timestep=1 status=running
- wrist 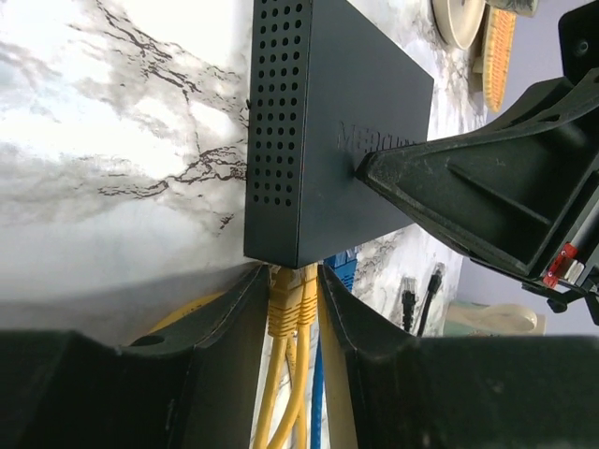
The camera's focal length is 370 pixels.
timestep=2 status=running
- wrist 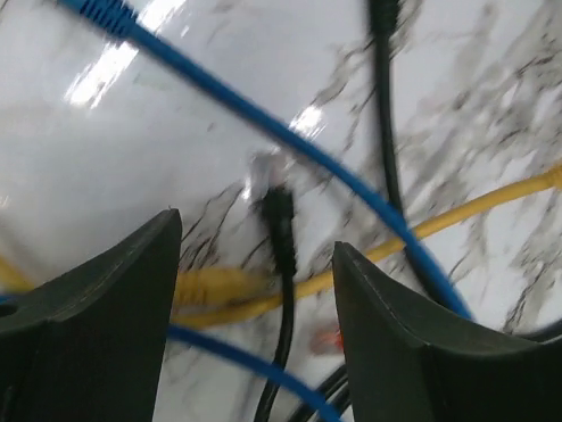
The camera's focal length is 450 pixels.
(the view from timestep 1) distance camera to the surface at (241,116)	13.3 cm
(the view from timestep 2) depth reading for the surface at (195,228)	16.0 cm
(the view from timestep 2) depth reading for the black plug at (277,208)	16.6 cm
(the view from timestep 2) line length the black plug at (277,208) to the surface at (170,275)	4.8 cm
